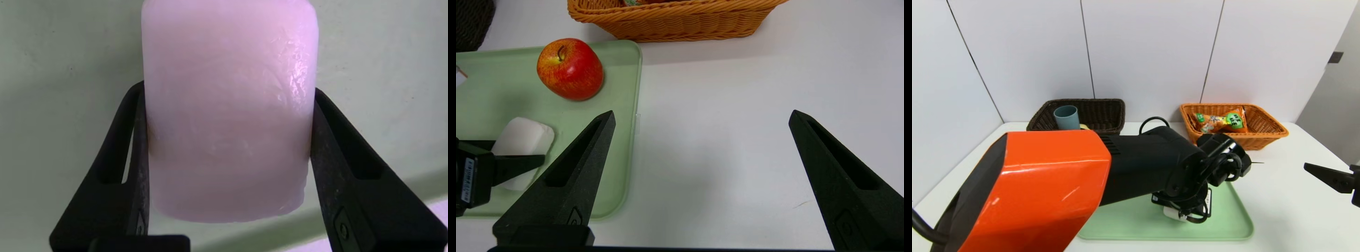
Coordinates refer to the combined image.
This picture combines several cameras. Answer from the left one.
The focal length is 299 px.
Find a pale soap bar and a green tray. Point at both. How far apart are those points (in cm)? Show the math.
Pale soap bar: at (227, 104), depth ≈ 10.8 cm
Green tray: at (0, 48), depth ≈ 12.7 cm
Gap in the image plane ≈ 9.9 cm
Depth gap = 12.7 − 10.8 = 1.9 cm
Straight-line distance = √(gap in the image plane² + depth gap²) = √(9.9² + 1.9²) = 10.1 cm
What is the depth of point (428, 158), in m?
0.148
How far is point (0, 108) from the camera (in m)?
0.133
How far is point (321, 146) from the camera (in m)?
0.106
